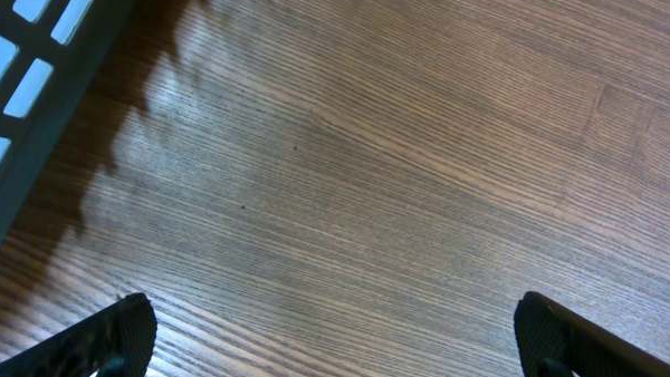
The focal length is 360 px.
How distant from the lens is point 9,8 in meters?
0.122

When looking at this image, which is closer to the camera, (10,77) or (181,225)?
(10,77)

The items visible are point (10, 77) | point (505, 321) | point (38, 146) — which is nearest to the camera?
point (10, 77)

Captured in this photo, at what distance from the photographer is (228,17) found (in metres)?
0.212

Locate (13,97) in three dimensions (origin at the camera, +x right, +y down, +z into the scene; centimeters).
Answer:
(-12.8, -3.6, 14.4)

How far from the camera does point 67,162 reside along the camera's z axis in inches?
7.90

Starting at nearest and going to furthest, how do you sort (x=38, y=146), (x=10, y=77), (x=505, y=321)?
(x=10, y=77) → (x=38, y=146) → (x=505, y=321)

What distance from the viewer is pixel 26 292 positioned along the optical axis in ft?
0.642

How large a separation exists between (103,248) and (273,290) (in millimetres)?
97

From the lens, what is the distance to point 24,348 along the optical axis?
0.638ft

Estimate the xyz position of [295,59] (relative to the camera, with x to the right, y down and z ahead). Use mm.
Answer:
(-24, -77, 214)

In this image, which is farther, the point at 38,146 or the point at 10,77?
the point at 38,146

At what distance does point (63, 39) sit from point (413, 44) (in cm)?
18.0

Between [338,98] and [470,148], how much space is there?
0.086 meters

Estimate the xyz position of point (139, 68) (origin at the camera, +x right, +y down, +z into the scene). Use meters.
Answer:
(-0.112, -0.069, 0.206)

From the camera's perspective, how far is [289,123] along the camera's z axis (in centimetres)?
21.2

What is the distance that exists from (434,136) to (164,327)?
0.623ft

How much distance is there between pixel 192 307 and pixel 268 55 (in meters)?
0.151

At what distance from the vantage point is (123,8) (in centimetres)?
19.6

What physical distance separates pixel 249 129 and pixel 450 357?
0.178 metres

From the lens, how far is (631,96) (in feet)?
0.757

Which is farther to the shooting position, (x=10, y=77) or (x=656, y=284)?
(x=656, y=284)

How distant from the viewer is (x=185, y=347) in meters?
0.201
